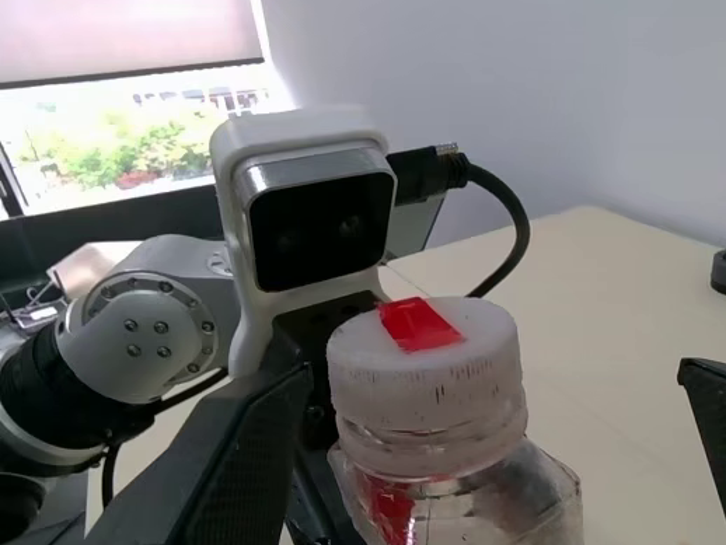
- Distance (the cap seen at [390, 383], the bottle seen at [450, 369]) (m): 0.01
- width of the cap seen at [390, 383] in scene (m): 0.04
